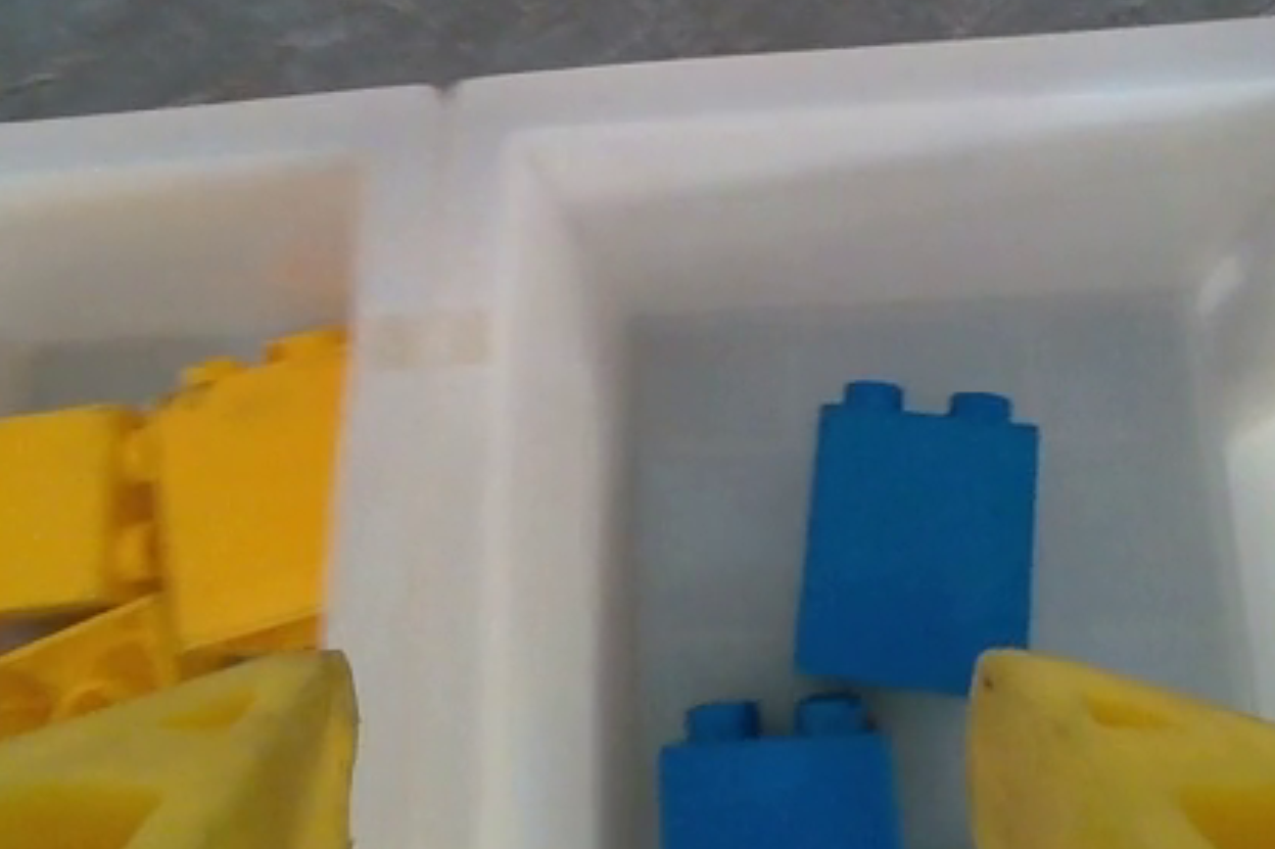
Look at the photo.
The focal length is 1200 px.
Q1. With the gripper at the image centre, which of its sides is less likely to bump the blue lego located at x=924, y=498, right or left?
A1. left

Q2. From the camera's view, which way should the yellow brick located at x=22, y=522 not be slid if it is meant to get closer to the blue lego located at x=924, y=498 sideways: right or left?
A2. left

Q3. Left or right: which direction should I push the yellow brick located at x=22, y=522 to widen its gap from the photo's centre line?
A3. left

